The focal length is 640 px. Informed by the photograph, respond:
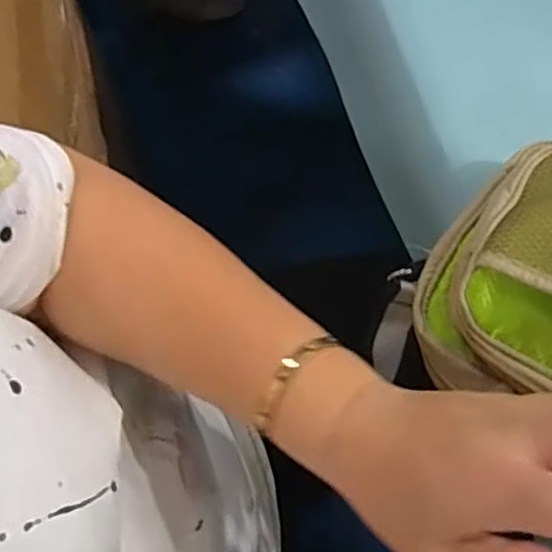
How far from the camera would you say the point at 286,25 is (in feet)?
4.145

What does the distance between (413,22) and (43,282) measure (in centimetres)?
37.2

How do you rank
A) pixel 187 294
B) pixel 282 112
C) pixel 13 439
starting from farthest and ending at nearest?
pixel 282 112 → pixel 187 294 → pixel 13 439

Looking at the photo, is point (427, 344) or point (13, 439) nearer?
point (13, 439)

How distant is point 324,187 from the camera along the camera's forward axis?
1349 millimetres

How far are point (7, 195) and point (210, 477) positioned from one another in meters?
0.208

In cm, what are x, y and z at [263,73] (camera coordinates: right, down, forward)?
(-2.1, -42.3, 129.9)

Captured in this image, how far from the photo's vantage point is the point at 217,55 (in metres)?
1.280

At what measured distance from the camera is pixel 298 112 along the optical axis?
1.325 m

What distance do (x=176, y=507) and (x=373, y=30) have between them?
15.89 inches

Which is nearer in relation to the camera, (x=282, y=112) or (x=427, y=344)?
(x=427, y=344)

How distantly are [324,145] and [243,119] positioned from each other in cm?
18.0

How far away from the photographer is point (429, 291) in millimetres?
355

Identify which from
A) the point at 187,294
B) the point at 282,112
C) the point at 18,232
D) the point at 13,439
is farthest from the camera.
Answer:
the point at 282,112

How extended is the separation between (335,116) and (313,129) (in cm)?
5.5

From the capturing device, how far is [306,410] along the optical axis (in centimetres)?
29.9

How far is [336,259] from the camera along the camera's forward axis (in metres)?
1.354

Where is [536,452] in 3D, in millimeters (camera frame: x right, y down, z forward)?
(103, 68, 246)

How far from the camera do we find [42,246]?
0.310 m

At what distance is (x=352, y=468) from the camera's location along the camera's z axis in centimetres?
28.9

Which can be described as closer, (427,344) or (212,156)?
(427,344)

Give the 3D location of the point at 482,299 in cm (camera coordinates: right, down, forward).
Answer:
(10.5, 1.1, 31.4)

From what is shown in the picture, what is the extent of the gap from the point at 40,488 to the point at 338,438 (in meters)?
0.123
